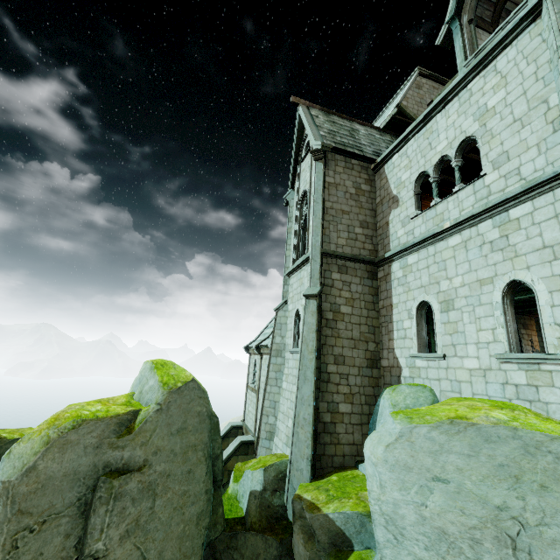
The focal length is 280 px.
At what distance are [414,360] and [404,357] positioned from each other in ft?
1.63

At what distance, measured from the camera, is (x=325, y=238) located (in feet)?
41.5

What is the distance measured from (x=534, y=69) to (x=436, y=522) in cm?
1129

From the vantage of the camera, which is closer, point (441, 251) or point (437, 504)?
point (437, 504)

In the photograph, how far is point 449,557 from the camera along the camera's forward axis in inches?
191

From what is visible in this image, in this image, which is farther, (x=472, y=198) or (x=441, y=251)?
(x=441, y=251)

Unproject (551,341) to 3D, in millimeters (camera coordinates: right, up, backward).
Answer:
(6216, -1411, -6406)

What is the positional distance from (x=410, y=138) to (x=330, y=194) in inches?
160

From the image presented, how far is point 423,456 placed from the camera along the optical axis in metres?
5.79

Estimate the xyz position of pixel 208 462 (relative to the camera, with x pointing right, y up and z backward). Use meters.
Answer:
(-1.81, -4.64, -7.12)

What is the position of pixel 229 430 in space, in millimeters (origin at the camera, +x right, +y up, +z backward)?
(-3743, -11163, -20828)

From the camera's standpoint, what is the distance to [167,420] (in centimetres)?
665

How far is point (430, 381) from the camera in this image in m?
9.38

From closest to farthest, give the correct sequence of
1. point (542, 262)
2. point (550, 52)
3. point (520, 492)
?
point (520, 492) < point (542, 262) < point (550, 52)

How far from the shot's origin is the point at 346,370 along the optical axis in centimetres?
1141

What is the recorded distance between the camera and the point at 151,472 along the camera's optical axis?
19.8 ft

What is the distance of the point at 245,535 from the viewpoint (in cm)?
873

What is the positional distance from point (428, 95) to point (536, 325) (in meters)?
16.7

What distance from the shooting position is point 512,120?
8.05 meters

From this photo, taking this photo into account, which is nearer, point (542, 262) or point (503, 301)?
point (542, 262)

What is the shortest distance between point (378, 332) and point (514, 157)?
25.0 feet

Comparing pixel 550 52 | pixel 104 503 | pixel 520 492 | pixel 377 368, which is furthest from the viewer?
pixel 377 368

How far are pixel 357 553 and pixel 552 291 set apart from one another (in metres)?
7.58
